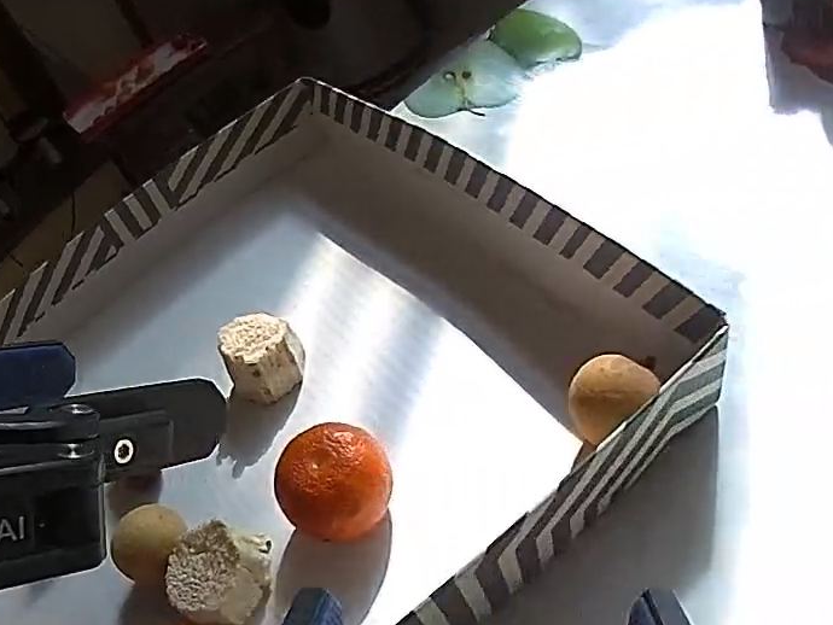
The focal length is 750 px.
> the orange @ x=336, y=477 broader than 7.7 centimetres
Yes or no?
No
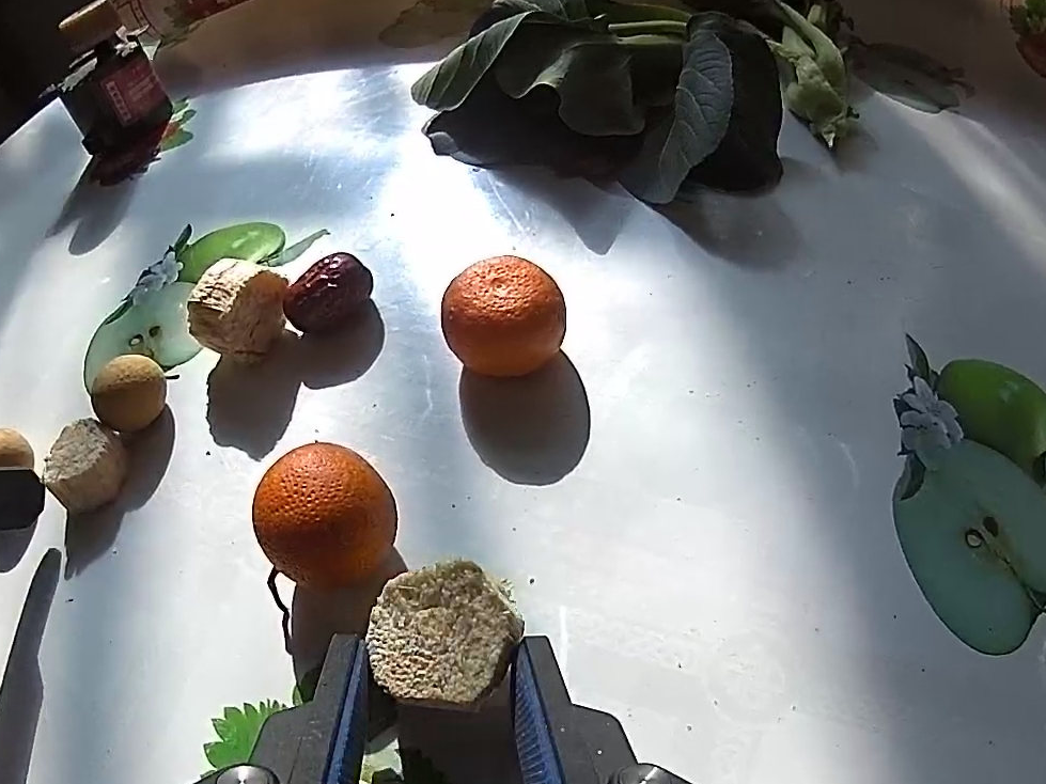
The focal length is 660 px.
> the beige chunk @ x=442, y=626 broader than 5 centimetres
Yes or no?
No
